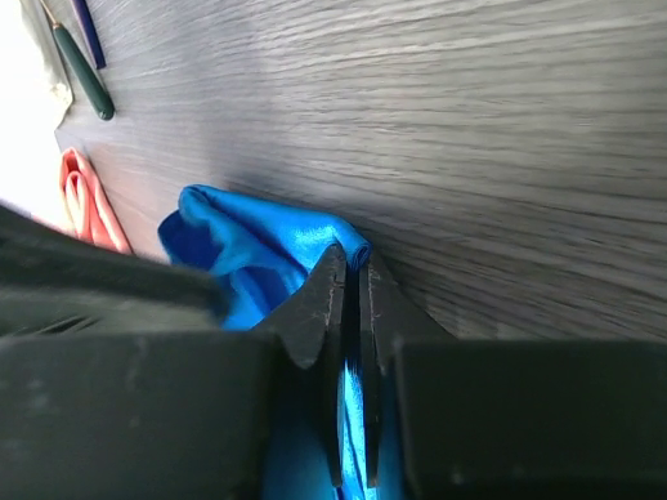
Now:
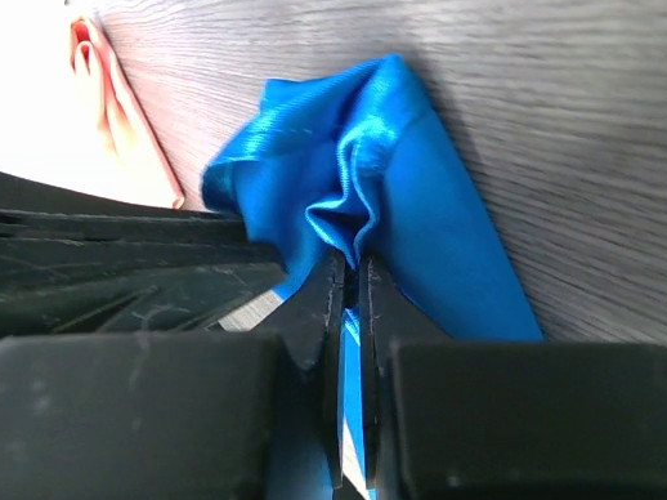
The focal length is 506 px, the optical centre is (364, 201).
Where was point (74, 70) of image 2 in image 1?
[64, 192]
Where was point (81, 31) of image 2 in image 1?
[71, 161]
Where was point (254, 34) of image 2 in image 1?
hidden
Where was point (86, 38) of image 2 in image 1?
[76, 167]
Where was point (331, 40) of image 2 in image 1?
hidden
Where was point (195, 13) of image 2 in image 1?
[157, 181]
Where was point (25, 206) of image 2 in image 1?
moved
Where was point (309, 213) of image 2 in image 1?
hidden
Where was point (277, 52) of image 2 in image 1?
hidden
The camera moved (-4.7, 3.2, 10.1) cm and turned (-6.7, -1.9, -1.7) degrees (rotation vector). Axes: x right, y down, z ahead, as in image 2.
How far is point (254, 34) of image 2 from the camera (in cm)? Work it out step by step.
In image 1: hidden, so can't triangulate
Depth by eye ≈ 19.1 cm
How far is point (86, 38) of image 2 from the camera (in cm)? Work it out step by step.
In image 1: (76, 167)
Lens distortion: small
With the camera's turn undone = (76, 167) rotated by (6.7, 1.9, 1.7) degrees = (96, 100)
Disparity in y = 100 - 38 = 62 px
Pixels from centre = 100 - 201 = -101 px
Depth = (focal length × move down - pixels from centre × move ahead) / disparity = (506 × 3.2 - (-101) × 10.1) / 62 = (1619.2 - (-1020.1)) / 62 = 2639.3 / 62 = 42.6 cm
